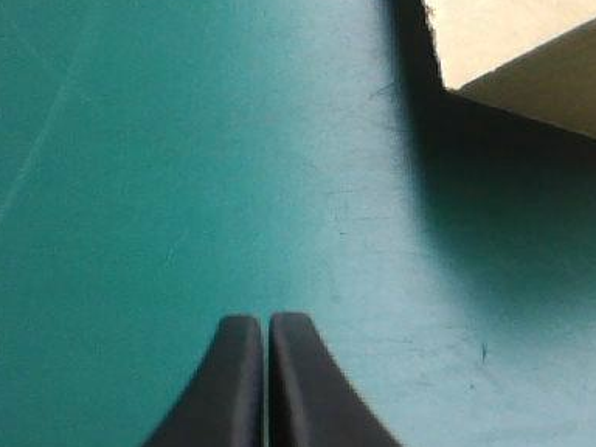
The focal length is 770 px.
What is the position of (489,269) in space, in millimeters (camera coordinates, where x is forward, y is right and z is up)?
(286, 70, -16)

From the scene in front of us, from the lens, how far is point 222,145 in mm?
321

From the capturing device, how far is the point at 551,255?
0.946 feet

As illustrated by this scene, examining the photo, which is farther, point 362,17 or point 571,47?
point 362,17

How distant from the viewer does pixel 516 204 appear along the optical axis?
300 mm

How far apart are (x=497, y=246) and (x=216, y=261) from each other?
0.345 ft

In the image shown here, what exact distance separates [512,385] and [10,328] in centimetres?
17.8

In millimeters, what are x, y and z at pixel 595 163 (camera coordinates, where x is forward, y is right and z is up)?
(308, 116, 24)

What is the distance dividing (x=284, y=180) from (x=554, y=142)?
0.109 m

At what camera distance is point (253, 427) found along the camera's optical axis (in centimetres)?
9.2

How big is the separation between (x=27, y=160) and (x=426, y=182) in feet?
0.548

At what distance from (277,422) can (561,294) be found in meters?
0.206

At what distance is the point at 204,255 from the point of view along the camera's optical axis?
0.294 meters

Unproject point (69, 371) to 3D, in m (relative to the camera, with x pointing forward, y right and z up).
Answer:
(0.273, -0.081, -0.052)

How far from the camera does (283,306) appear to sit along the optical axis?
282 millimetres

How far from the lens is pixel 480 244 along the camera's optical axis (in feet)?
0.957

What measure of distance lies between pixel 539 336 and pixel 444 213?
56 mm

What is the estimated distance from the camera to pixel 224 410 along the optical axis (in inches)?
3.49

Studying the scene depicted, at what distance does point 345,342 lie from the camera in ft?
0.899
